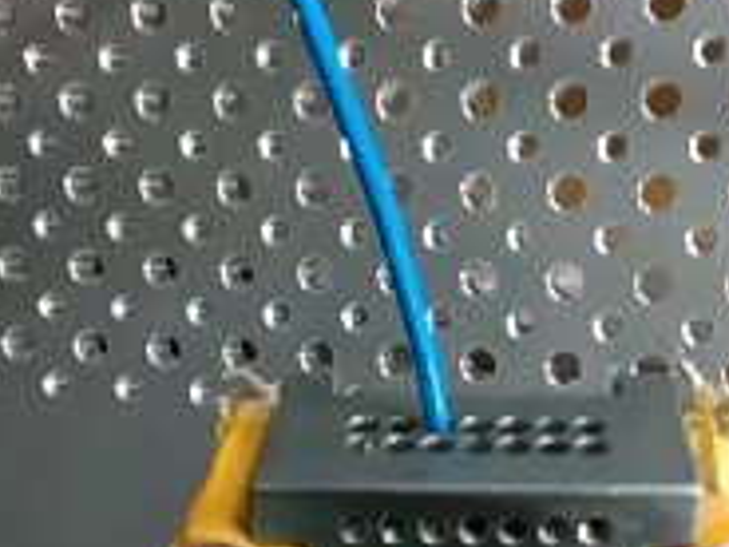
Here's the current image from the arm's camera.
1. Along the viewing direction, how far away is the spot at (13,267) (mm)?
~319mm.
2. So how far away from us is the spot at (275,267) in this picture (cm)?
~29.2cm.
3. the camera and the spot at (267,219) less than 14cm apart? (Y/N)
N.
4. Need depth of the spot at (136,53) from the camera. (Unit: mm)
~305mm.
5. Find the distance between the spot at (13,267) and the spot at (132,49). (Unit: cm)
~6.4cm.
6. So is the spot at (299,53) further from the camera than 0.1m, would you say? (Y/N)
Y.
